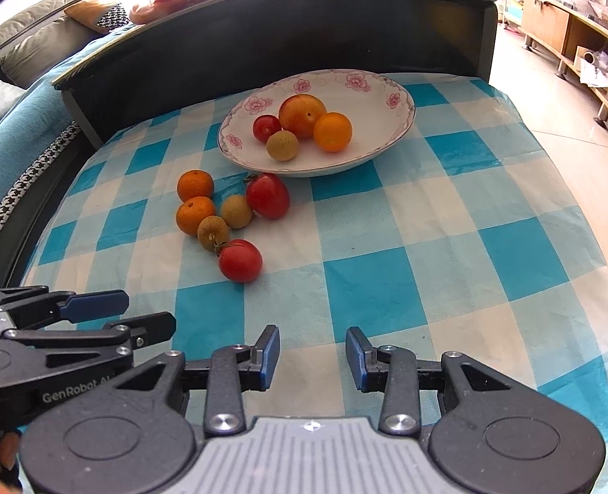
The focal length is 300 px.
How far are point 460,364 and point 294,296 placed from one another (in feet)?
0.410

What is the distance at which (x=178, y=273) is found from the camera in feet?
0.719

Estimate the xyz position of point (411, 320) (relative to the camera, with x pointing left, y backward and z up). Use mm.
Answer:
(-63, -163, -42)

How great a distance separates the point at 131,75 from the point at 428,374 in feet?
1.568

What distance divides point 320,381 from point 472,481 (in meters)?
0.129

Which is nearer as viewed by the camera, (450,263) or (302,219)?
(450,263)

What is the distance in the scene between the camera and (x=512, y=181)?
0.198 meters

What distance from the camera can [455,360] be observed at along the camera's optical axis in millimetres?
80

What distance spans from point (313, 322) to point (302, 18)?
32.8 centimetres

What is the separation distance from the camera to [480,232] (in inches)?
7.20

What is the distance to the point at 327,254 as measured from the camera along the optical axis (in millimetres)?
203

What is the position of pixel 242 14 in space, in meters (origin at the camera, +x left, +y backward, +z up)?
(0.074, -0.269, 0.274)

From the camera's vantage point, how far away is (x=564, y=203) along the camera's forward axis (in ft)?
0.562

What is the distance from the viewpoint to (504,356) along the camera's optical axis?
0.134 metres

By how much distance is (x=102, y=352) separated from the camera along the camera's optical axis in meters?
0.106

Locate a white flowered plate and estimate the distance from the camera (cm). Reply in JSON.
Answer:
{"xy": [389, 104], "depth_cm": 26.1}

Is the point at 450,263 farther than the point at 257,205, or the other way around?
the point at 257,205

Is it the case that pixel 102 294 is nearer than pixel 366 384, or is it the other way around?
pixel 366 384

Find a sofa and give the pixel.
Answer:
(23,52)
